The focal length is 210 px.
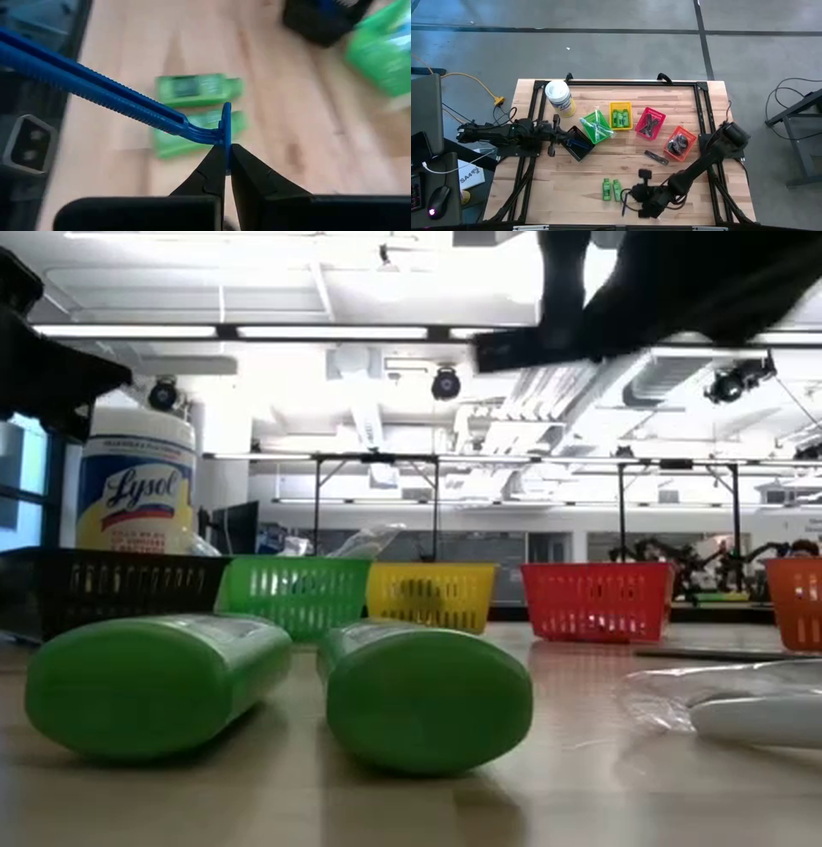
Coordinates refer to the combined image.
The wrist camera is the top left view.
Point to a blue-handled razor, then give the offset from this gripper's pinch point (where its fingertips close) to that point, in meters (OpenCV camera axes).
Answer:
(116, 89), offset (-0.049, -0.029, -0.024)

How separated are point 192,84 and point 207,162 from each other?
165 mm

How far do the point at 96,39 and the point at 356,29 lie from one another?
1.168ft

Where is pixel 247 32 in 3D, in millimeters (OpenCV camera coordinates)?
(59, -130, 324)

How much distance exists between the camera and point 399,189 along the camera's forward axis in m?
0.226

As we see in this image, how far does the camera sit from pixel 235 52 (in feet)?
0.988

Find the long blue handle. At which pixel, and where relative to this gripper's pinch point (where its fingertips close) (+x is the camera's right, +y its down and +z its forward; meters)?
(96, 80), offset (-0.055, -0.032, -0.028)

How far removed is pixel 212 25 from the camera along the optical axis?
324 mm

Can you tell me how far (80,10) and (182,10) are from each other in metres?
0.156

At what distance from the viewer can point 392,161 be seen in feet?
0.791

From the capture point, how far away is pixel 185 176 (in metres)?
0.212

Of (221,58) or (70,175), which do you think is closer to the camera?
(70,175)

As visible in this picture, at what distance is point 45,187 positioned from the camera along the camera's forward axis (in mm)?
193

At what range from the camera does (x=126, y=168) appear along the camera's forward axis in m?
0.210

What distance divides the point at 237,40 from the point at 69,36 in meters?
0.239

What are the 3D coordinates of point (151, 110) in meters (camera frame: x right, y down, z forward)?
(-0.026, -0.002, 0.094)

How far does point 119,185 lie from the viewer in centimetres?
20.2

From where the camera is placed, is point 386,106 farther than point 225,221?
Yes

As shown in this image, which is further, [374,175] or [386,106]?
[386,106]
